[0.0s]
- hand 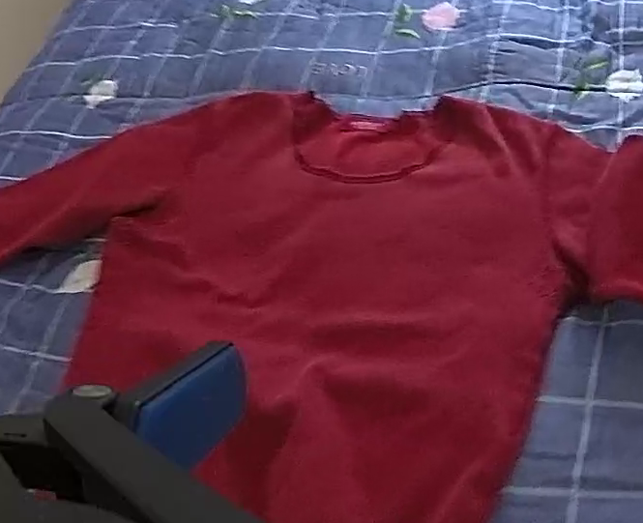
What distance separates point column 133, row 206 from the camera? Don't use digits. six hundred ninety millimetres
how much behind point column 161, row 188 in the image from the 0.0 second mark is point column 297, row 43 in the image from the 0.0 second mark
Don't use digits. one hundred eighteen millimetres
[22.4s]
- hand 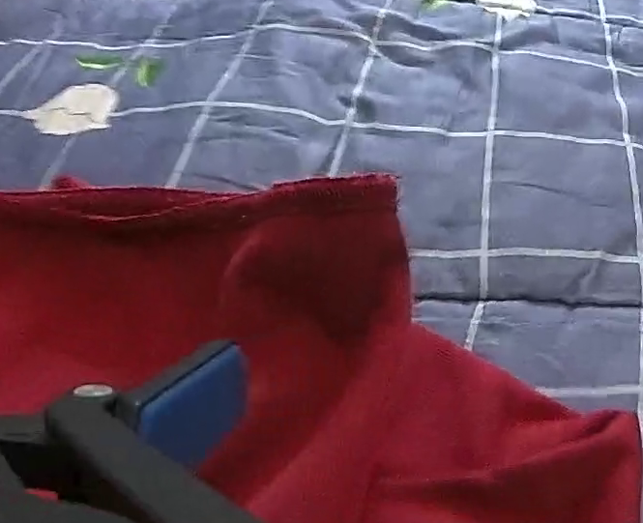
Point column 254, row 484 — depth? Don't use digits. two hundred four millimetres
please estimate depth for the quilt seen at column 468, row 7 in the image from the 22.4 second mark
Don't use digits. four hundred sixteen millimetres
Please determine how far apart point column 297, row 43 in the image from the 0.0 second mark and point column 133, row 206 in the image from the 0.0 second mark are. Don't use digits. two hundred eighty-seven millimetres
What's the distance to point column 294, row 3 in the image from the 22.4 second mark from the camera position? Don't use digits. four hundred thirteen millimetres
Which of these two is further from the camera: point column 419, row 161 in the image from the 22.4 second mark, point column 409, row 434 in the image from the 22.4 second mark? point column 419, row 161 in the image from the 22.4 second mark
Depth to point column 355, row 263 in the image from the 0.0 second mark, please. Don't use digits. six hundred two millimetres
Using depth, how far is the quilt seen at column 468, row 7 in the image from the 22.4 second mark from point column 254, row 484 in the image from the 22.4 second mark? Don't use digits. three hundred twenty-five millimetres
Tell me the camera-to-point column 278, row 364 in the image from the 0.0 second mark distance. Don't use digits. five hundred fifty-four millimetres
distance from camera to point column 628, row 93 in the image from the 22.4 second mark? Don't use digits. three hundred sixty millimetres
